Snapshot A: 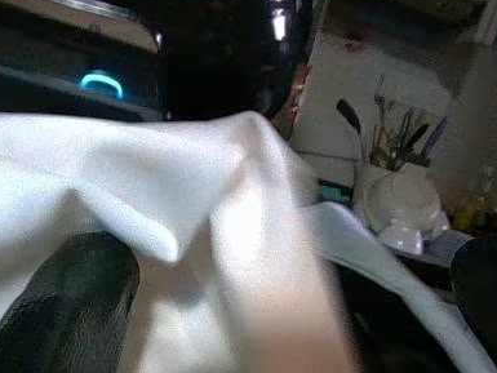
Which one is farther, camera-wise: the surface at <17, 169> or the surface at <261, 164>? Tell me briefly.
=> The surface at <261, 164>.
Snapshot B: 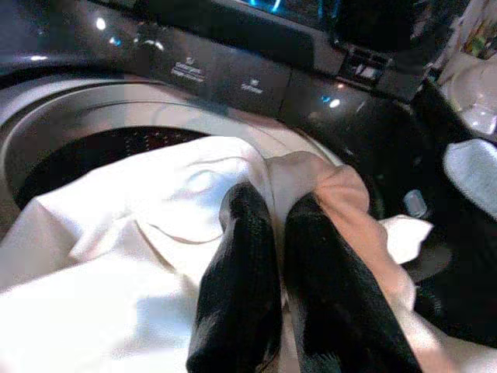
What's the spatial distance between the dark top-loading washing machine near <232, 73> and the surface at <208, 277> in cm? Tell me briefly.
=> Just about 38.8 cm.
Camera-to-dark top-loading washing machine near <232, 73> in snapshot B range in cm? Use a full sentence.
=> The dark top-loading washing machine near <232, 73> in snapshot B sits about 41.8 cm away.
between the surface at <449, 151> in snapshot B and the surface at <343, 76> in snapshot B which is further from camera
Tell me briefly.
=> I'd go with the surface at <343, 76> in snapshot B.
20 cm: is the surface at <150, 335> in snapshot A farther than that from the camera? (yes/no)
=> no
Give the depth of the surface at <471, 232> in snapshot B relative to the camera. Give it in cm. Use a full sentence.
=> The camera is 22.1 cm from the surface at <471, 232> in snapshot B.
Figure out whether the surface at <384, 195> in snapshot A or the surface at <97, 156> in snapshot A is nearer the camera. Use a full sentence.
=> The nearer one is the surface at <97, 156> in snapshot A.
